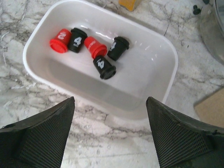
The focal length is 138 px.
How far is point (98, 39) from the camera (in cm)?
29.7
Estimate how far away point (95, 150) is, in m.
0.258
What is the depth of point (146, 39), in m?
0.262
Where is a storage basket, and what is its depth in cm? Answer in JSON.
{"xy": [143, 70], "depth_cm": 29.3}
